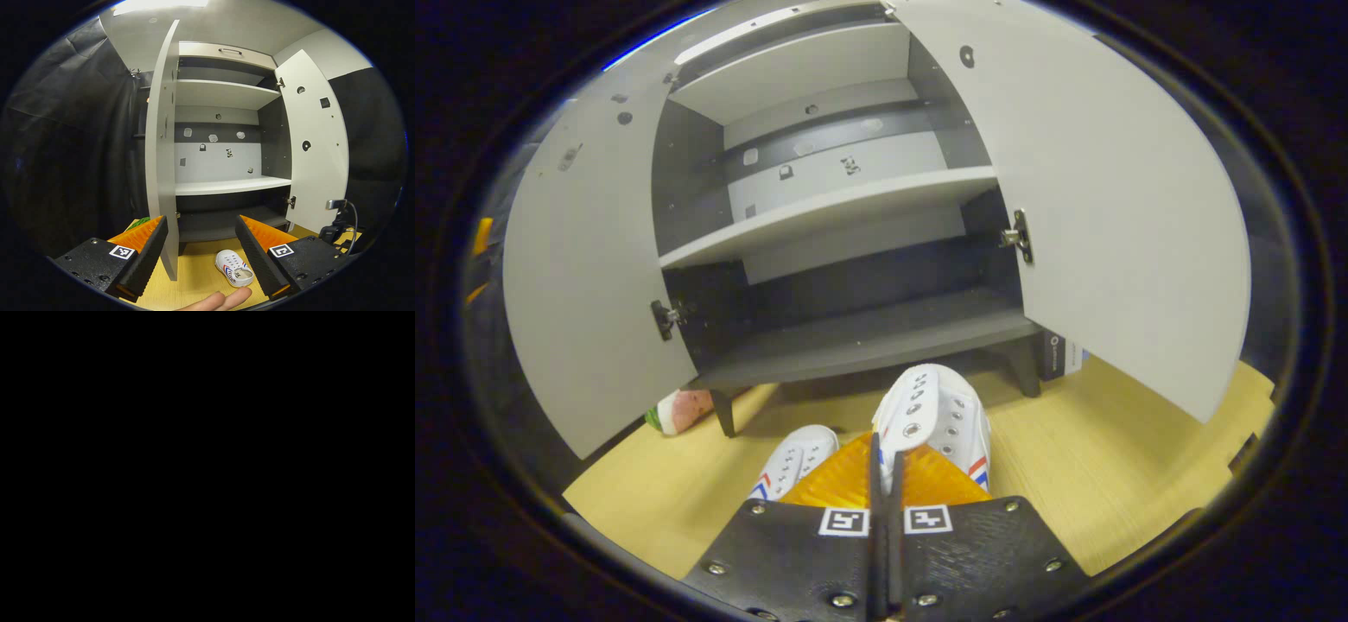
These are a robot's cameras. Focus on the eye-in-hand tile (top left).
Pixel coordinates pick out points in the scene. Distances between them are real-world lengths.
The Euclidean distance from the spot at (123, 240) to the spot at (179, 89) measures 63.2 centimeters.
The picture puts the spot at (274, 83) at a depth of 56.8 centimeters.
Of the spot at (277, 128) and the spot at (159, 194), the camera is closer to the spot at (159, 194).
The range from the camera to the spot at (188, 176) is 74.7 centimeters.
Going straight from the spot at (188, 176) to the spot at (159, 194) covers 59.1 centimeters.
